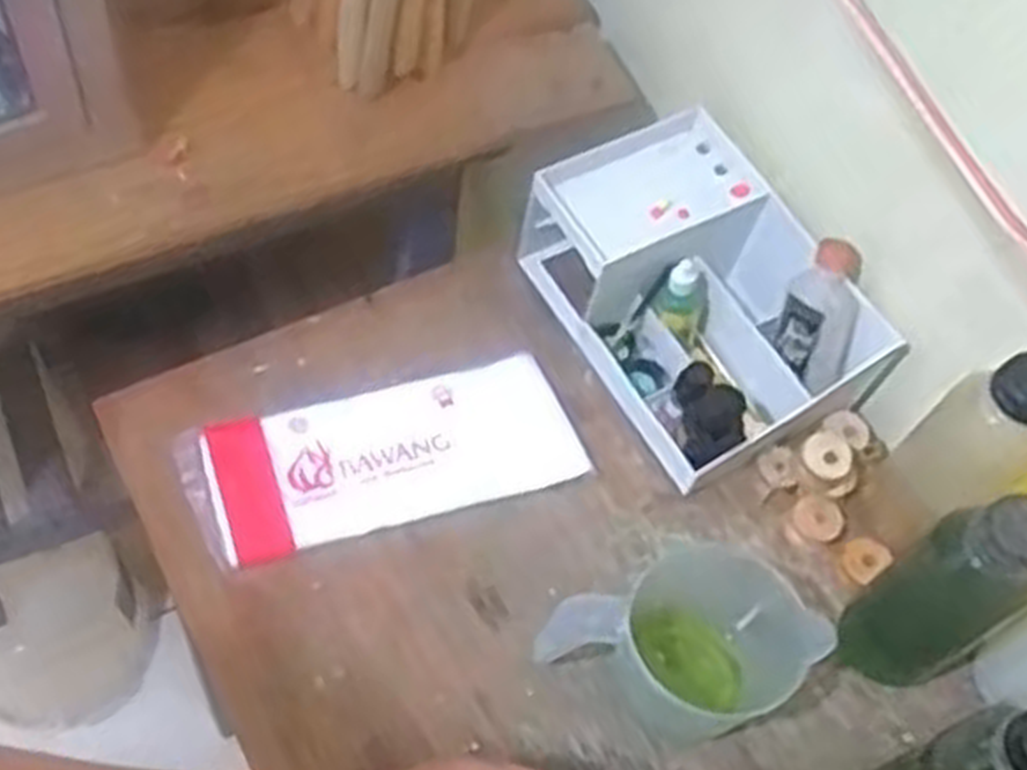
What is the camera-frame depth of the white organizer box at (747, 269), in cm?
85.5
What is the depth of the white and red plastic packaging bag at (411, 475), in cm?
83.8
